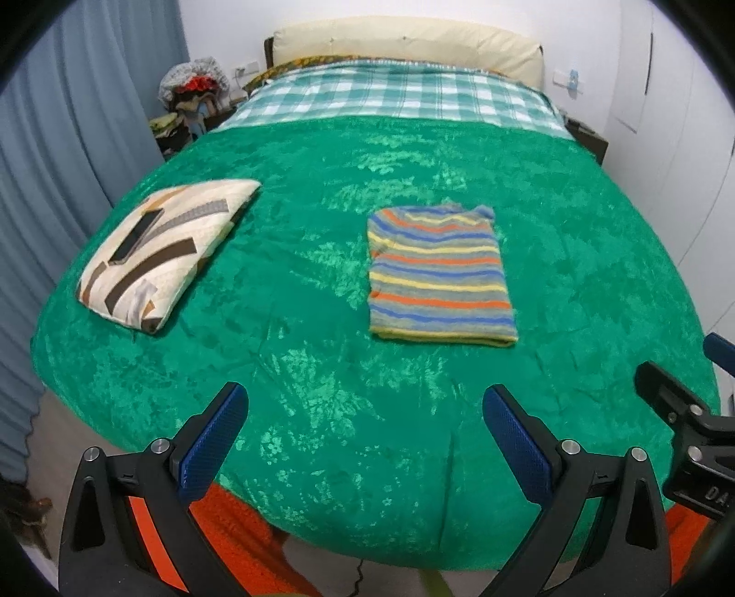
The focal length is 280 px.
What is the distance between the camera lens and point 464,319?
33.3 centimetres

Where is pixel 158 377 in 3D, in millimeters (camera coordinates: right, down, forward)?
(-284, 109, 311)

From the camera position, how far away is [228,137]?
3.155 ft

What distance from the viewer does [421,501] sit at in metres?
0.221

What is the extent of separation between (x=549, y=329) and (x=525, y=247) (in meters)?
0.168

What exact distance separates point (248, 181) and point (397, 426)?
1.843ft

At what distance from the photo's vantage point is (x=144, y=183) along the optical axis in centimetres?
80.3

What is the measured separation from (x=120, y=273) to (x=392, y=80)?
147.3 centimetres

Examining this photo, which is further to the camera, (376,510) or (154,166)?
(154,166)

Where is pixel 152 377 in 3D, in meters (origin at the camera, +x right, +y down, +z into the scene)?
(-0.296, 0.110, 0.311)

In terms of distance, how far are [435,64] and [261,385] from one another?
171.4cm

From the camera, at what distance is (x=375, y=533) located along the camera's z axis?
20.2 cm

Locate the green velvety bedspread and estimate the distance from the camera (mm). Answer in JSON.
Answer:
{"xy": [321, 367], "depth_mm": 322}

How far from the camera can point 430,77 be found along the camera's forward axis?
3.670ft

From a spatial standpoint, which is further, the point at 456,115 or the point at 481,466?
the point at 456,115

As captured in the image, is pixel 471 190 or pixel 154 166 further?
pixel 154 166

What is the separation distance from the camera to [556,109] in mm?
1039

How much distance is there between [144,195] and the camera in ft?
2.372
